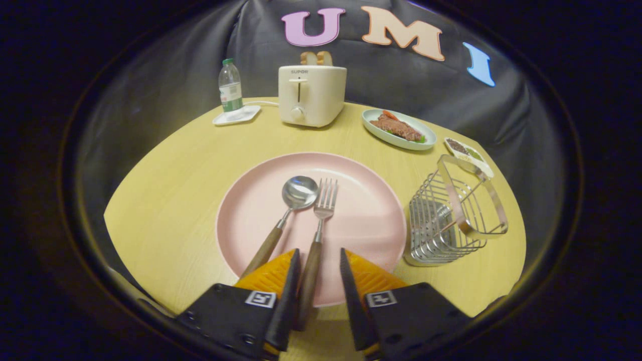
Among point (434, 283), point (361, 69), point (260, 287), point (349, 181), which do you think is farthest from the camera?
point (361, 69)

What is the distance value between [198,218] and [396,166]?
350 millimetres

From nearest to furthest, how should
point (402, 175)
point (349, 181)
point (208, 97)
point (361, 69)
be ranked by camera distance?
point (349, 181) → point (402, 175) → point (361, 69) → point (208, 97)

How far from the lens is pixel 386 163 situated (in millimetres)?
292

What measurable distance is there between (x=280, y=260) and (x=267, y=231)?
0.064 metres

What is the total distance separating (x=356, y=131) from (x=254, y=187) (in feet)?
0.910

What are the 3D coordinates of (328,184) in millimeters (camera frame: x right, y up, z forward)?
(6, 4, 229)

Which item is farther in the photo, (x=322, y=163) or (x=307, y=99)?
(x=307, y=99)

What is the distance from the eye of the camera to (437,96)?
0.437 m

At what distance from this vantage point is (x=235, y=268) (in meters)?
0.121

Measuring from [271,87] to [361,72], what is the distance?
0.421 metres

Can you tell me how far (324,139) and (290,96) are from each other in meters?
0.136

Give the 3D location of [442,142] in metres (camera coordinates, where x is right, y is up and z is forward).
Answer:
(0.357, 0.156, 0.384)

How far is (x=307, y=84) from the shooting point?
268 mm

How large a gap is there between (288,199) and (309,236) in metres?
0.059

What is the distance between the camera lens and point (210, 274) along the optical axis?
13.1cm

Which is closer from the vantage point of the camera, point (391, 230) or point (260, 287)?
point (260, 287)

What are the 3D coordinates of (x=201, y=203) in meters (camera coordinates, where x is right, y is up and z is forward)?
(-0.190, -0.029, 0.202)

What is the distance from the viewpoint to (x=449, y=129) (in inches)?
19.87

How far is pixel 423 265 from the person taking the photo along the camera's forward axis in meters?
0.151

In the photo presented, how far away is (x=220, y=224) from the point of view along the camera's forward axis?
149 mm

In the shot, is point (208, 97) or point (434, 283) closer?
point (434, 283)

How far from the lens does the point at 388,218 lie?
18.4 cm
